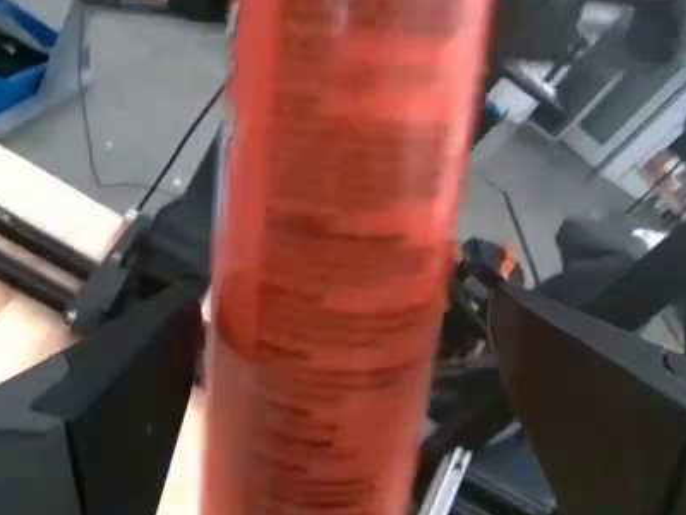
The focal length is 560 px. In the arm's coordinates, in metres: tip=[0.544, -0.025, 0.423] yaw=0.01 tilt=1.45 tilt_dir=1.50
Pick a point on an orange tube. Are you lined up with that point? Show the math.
Orange tube: at (355, 210)
Where the gripper would land if it went straight down: (349, 311)
Offset right in the picture ≈ -0.015 m
Offset up in the picture ≈ -0.008 m (measured in the arm's xy plane; from this camera angle, the point appears above the landing spot)
Picture right, in the arm's axes = (cos(yaw), sin(yaw)) = (cos(0.01), sin(0.01)) = (1.000, 0.010)
Picture up, in the arm's axes = (-sin(yaw), cos(yaw)) = (-0.010, 1.000)
Move = offset right × picture right + offset up × picture up = -0.015 × (1.000, 0.010) + (-0.008) × (-0.010, 1.000) = (-0.015, -0.008) m
Target = tip + move = (0.544, -0.025) + (-0.015, -0.008) = (0.529, -0.033) m
Length of the move = √((-0.015)² + (-0.008)²) = 0.017 m
Lined up (within 0.02 m)? 0.017 < 0.02, so yes
